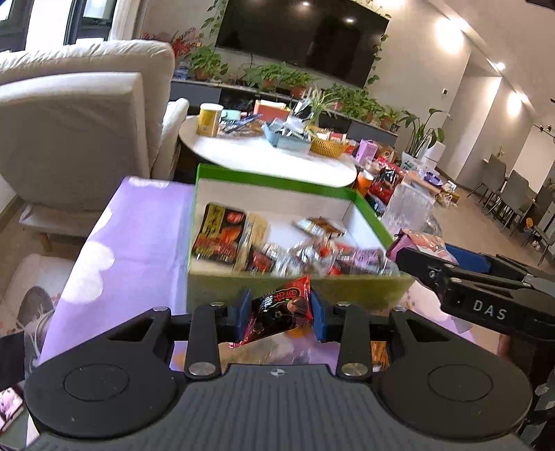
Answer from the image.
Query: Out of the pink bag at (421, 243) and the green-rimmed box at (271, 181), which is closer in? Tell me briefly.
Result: Closer: the pink bag
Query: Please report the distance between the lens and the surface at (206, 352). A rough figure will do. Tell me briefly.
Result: Somewhere near 7 centimeters.
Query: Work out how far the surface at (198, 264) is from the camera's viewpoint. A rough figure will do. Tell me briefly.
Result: About 30 centimeters.
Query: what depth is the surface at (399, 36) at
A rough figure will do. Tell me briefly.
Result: Somewhere near 194 centimeters.
